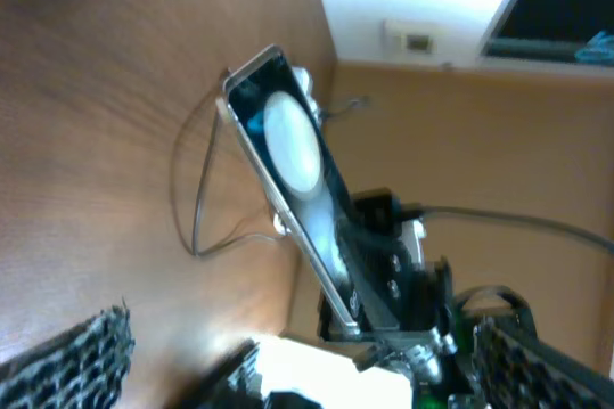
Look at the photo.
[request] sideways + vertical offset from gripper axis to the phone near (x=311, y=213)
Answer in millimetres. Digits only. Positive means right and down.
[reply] [1, 29]
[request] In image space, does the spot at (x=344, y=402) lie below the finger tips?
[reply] yes
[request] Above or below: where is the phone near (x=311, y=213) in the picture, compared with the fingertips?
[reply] above
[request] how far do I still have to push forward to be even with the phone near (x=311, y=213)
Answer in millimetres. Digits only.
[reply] 124
